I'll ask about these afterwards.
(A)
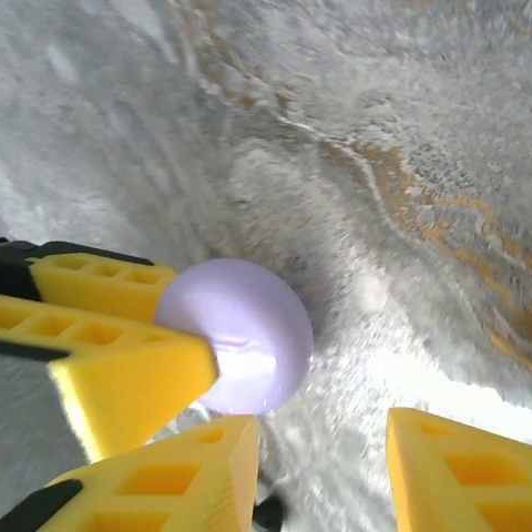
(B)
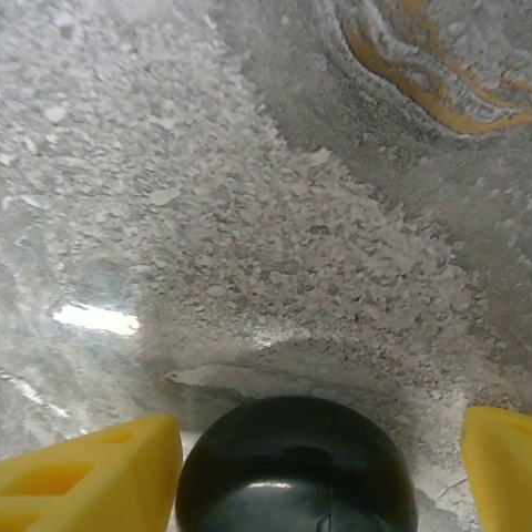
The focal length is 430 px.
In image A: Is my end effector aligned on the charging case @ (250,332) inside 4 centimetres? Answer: Yes
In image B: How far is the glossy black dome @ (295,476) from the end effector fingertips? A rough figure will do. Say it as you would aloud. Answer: Two centimetres
